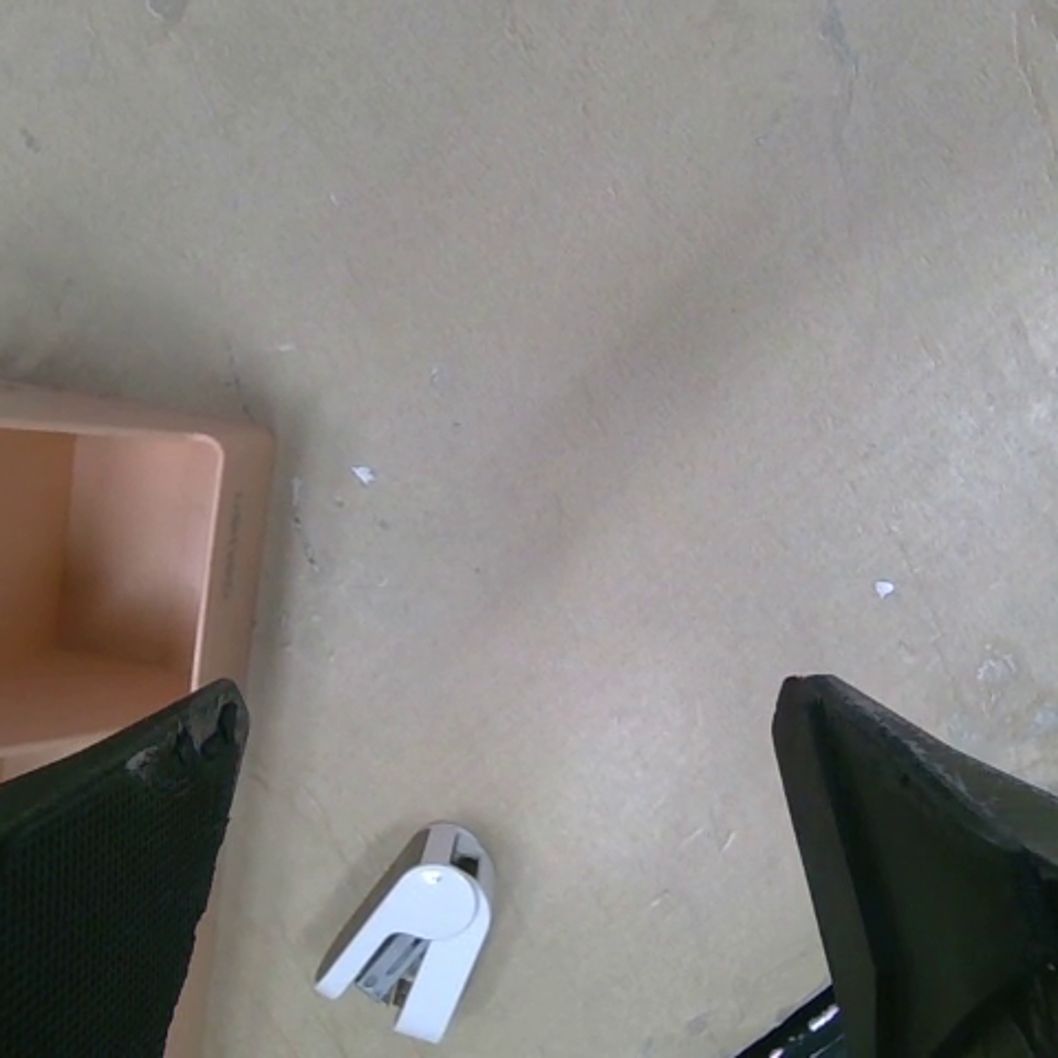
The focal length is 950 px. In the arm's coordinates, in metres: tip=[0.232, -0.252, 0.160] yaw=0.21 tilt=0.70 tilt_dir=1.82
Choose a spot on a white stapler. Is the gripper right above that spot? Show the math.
White stapler: at (404, 953)
Where the gripper would land: (567, 555)
Error right in the picture: about -0.050 m
Error up in the picture: about -0.123 m
Picture right, in the arm's axes = (cos(yaw), sin(yaw)) = (cos(0.21), sin(0.21)) = (0.978, 0.208)
Picture up, in the arm's axes = (-sin(yaw), cos(yaw)) = (-0.208, 0.978)
Move = error right * picture right + error up * picture up = -0.050 * (0.978, 0.208) + (-0.123) * (-0.208, 0.978) = (-0.023, -0.131) m
Target = tip + move = (0.232, -0.252) + (-0.023, -0.131) = (0.209, -0.383) m
Length of the move = sqrt((-0.023)^2 + (-0.131)^2) = 0.133 m
Lined up (within 0.02 m)? 0.133 >= 0.02, so no
